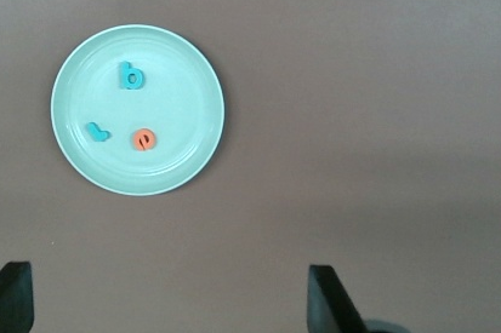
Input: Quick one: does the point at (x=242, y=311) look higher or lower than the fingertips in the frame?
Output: In the frame, the point at (x=242, y=311) appears lower than the fingertips.
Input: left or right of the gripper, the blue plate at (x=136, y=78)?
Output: With respect to the fingers, the blue plate at (x=136, y=78) is located on the left.
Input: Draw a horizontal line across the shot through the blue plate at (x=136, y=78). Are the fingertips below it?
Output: Yes.
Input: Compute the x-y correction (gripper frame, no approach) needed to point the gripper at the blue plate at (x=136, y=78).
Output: Aligning the claw with the blue plate at (x=136, y=78) in the end effector's frame takes 6.6 cm to the left and 4.6 cm up.
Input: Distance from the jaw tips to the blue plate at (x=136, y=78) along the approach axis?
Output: Along the gripper's pointing direction, the blue plate at (x=136, y=78) lies ahead of the fingertips by 39.2 cm.
